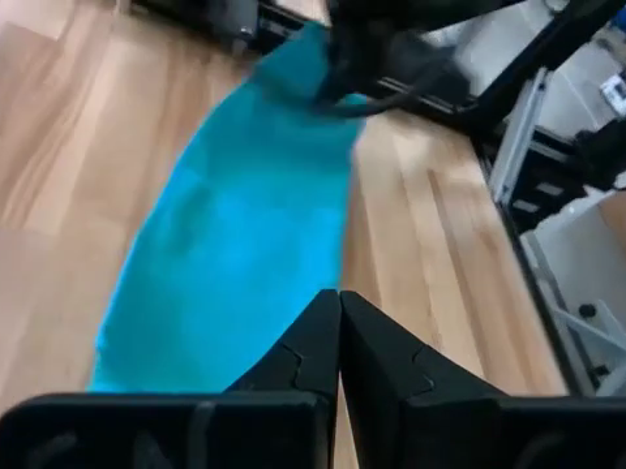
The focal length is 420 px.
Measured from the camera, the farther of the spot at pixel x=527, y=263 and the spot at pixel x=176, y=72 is the spot at pixel x=527, y=263.
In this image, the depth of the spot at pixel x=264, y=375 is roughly six centimetres.
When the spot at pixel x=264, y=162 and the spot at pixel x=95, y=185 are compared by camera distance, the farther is the spot at pixel x=264, y=162.
